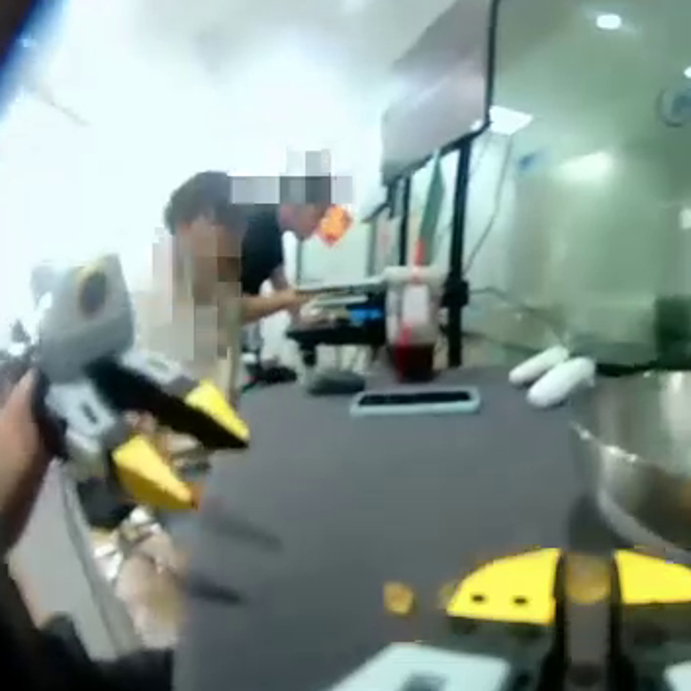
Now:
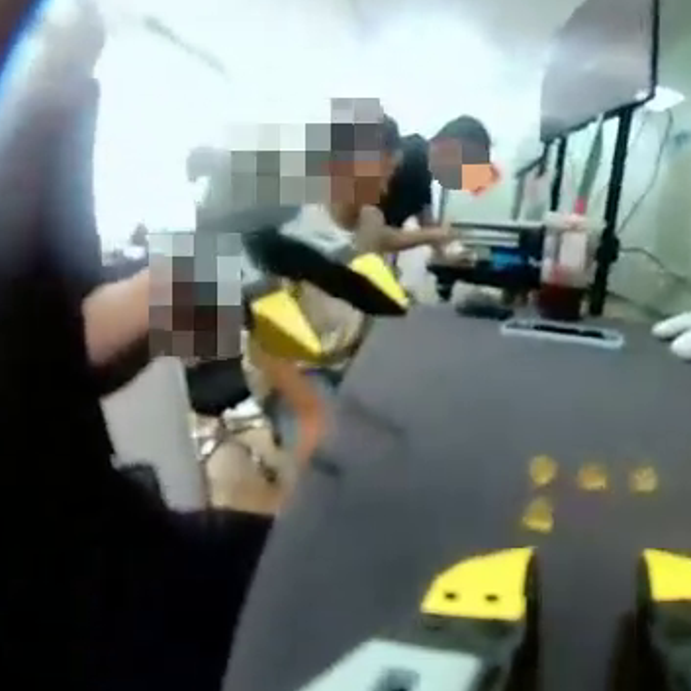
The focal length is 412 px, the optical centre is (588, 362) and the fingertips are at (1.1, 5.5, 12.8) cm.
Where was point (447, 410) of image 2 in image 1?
[315, 512]
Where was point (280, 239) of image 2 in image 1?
[120, 372]
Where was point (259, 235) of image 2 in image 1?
[99, 368]
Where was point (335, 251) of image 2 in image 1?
[171, 383]
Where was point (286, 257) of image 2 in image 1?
[126, 391]
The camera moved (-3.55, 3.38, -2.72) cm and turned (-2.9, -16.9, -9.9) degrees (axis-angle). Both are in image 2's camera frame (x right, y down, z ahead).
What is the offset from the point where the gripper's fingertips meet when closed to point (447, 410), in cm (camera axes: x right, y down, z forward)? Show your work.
Same point in image 1: (315, 512)
Lens distortion: too large to triangulate
Depth ~ 29.6 cm
Right of the camera ~ -10.7 cm
Down from the camera ~ 3.6 cm
From the fingertips = (right, down, depth) - fingertips = (-10.7, 3.6, 29.6) - (1.1, 5.5, 12.8) = (-11.8, -1.9, 16.8) cm
Between the fingers? no
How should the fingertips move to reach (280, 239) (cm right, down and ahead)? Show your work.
Same point in image 1: (120, 372)
Lens distortion: noticeable, but triangulation still works here
Corrected for the turn = (120, 372) rotated by (2.9, 16.9, 9.9) degrees = (337, 297)
Disparity in y = 297 - 239 = 58 px
Pixels from centre = 297 - 362 = -65 px
Depth = (focal length * move down - pixels from centre * move ahead) / disparity = (412 * 3.38 - (-65) * (-2.72)) / 58 = (1392.56 - 176.8) / 58 = 1215.76 / 58 = 21.0 cm
Right of the camera ~ -20.7 cm
Down from the camera ~ -8.2 cm
From the fingertips = (right, down, depth) - fingertips = (-20.7, -8.2, 21.0) - (1.1, 5.5, 12.8) = (-21.8, -13.7, 8.2) cm
Between the fingers? no
